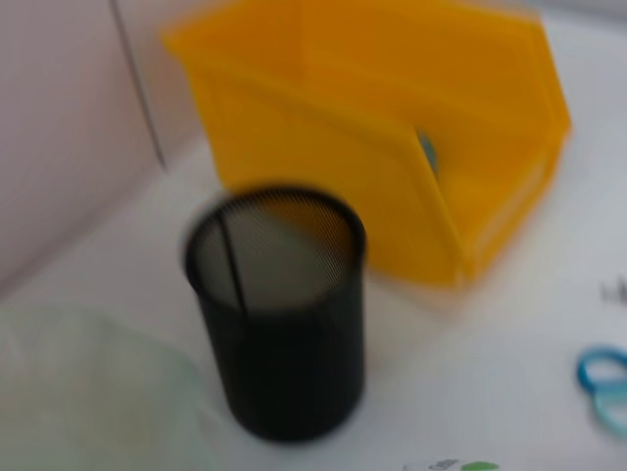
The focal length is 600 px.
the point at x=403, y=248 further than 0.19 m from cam Yes
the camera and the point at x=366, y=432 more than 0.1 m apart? Yes
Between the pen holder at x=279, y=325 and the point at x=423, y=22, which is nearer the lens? pen holder at x=279, y=325
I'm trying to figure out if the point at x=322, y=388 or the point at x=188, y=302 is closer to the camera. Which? point at x=322, y=388
